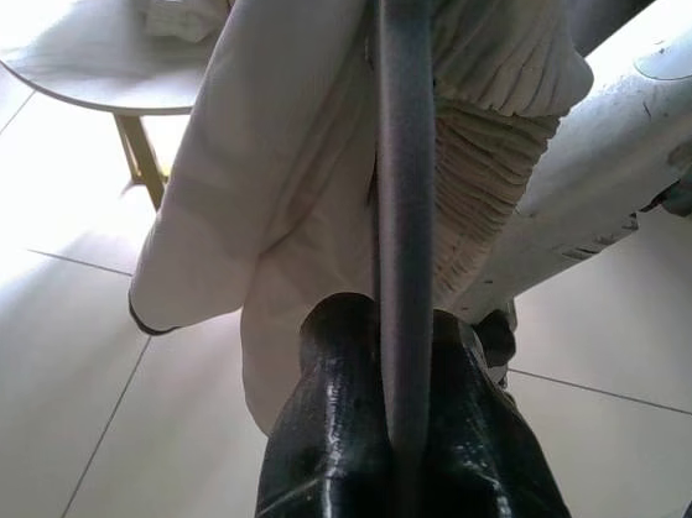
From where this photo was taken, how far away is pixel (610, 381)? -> Its depth is about 823mm.
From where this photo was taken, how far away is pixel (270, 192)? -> Its depth is about 126mm.
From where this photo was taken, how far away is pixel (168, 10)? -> Its depth is about 525mm.
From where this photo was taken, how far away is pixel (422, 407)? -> Its depth is about 61mm.
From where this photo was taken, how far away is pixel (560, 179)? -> Its depth is about 249mm.
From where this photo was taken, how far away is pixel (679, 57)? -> Its depth is about 221mm.
